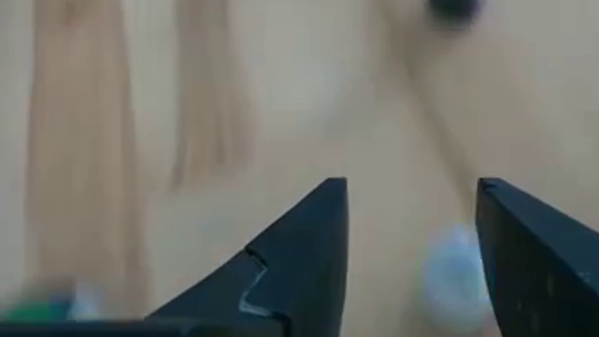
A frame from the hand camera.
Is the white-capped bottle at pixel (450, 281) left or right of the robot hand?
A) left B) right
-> B) right
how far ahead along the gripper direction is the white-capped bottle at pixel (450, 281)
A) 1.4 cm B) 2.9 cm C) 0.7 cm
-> B) 2.9 cm
